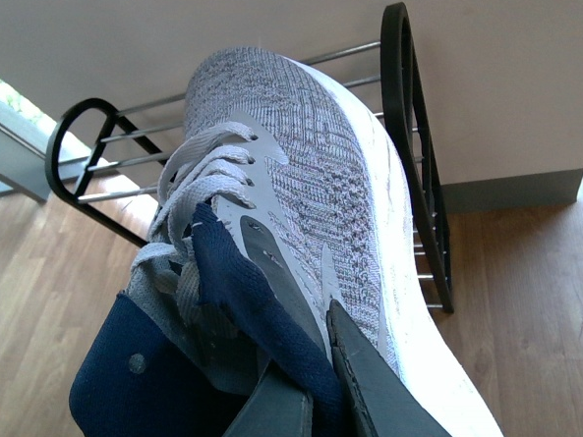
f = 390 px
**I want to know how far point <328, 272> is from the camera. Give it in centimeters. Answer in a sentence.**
Seen from the camera, point <328, 272> lies at a depth of 12 cm.

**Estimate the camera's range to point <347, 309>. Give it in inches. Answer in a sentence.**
Seen from the camera, point <347, 309> lies at a depth of 5 in.

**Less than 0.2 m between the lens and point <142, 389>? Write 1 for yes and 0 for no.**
1

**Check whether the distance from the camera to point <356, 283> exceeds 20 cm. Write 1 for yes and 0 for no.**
0

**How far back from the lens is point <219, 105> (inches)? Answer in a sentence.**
The camera sees point <219, 105> at a depth of 7 in.

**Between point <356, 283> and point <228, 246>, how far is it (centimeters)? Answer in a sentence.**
Point <228, 246> and point <356, 283> sit about 6 cm from each other.

